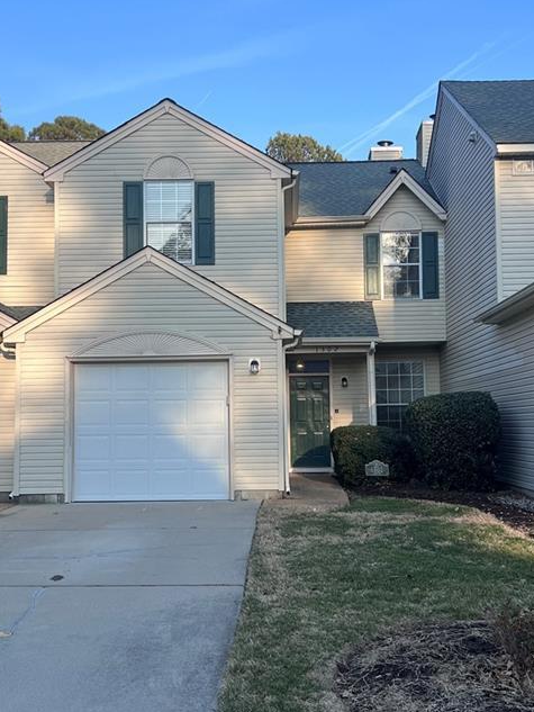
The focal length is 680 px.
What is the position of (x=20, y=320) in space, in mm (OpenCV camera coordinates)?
(-4085, -598, 11220)

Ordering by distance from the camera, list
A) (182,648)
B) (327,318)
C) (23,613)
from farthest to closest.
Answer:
1. (327,318)
2. (23,613)
3. (182,648)

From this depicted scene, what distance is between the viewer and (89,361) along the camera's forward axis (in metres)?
10.8

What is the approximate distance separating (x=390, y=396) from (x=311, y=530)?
7838 millimetres

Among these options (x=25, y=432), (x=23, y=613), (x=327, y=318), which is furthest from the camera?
(x=327, y=318)

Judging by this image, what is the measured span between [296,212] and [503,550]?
30.2 ft

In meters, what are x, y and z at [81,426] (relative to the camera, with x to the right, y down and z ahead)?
(-2.96, 1.13, 10.79)

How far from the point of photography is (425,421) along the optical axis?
11.3 m

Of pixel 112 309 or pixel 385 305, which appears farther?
pixel 385 305

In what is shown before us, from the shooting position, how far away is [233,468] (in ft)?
35.0

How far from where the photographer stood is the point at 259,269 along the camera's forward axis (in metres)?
12.4

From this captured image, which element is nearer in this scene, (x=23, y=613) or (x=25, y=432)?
(x=23, y=613)

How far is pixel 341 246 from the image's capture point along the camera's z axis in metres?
14.9

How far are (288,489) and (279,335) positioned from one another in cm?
248

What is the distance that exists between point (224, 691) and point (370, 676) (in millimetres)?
837

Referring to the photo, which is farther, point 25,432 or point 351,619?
point 25,432

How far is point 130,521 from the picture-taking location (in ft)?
29.5

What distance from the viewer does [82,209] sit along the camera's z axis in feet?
41.1

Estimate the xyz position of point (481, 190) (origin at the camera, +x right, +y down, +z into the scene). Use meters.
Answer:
(3.92, -3.02, 12.31)

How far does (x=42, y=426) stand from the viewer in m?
10.7

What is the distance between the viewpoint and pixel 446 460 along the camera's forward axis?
11060 millimetres

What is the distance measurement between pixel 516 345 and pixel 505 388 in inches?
40.5

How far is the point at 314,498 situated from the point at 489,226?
566 cm
